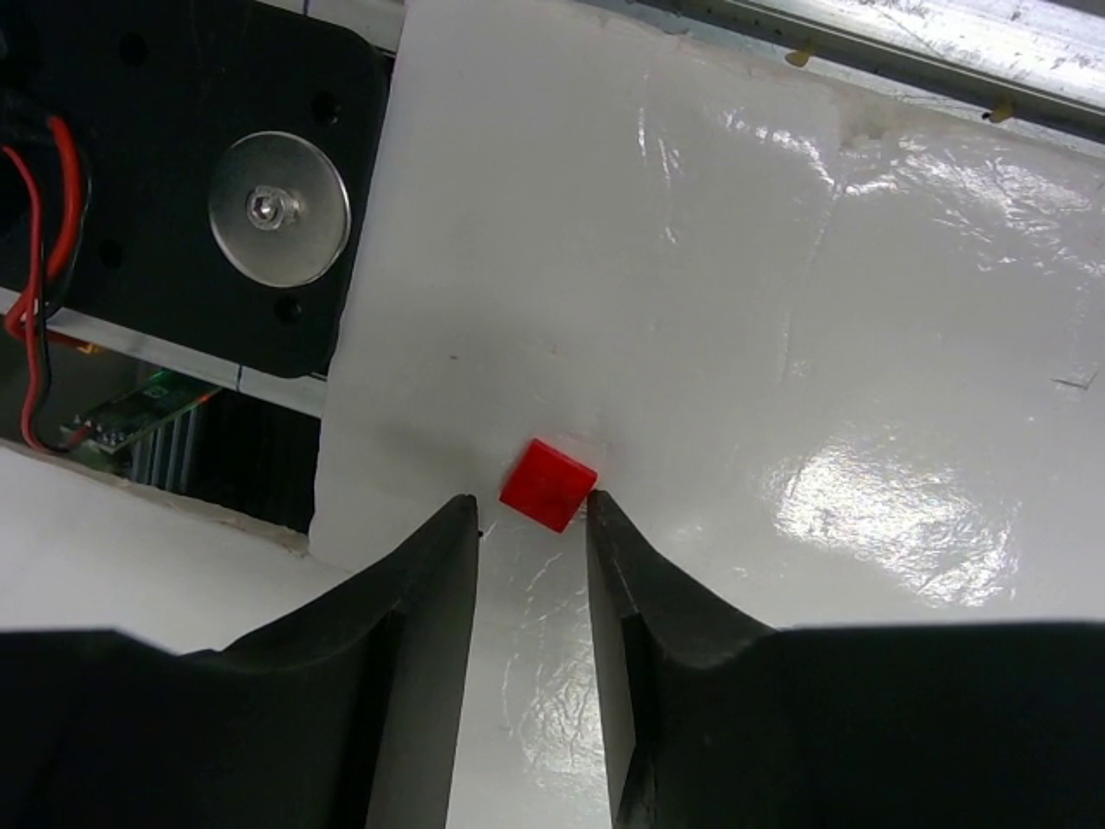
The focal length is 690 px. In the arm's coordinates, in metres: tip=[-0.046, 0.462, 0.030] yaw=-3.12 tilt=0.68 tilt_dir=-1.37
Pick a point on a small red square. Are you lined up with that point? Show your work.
Small red square: at (549, 484)
Spot straight below the gripper: (535, 500)
Offset right in the picture ≈ 0.004 m
Offset up in the picture ≈ 0.004 m
Picture right, in the arm's axes = (cos(yaw), sin(yaw)) = (cos(-3.12), sin(-3.12)) = (-1.000, -0.022)
Picture up, in the arm's axes = (-sin(yaw), cos(yaw)) = (0.022, -1.000)
Move = offset right × picture right + offset up × picture up = 0.004 × (-1.000, -0.022) + 0.004 × (0.022, -1.000) = (-0.004, -0.004) m
Goal = tip + move = (-0.046, 0.462) + (-0.004, -0.004) = (-0.050, 0.458) m
Distance to move = √((-0.004)² + (-0.004)²) = 0.006 m
Lined up (within 0.02 m)? 0.006 < 0.02, so yes
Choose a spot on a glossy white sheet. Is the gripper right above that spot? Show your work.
Glossy white sheet: at (800, 301)
Spot straight below the gripper: (535, 500)
Offset right in the picture ≈ 0.055 m
Offset up in the picture ≈ 0.044 m
Picture right, in the arm's axes = (cos(yaw), sin(yaw)) = (cos(-3.12), sin(-3.12)) = (-1.000, -0.022)
Picture up, in the arm's axes = (-sin(yaw), cos(yaw)) = (0.022, -1.000)
Move = offset right × picture right + offset up × picture up = 0.055 × (-1.000, -0.022) + 0.044 × (0.022, -1.000) = (-0.054, -0.045) m
Goal = tip + move = (-0.046, 0.462) + (-0.054, -0.045) = (-0.100, 0.417) m
Distance to move = √((-0.054)² + (-0.045)²) = 0.070 m
Lined up (within 0.02 m)? 0.070 ≥ 0.02, so no
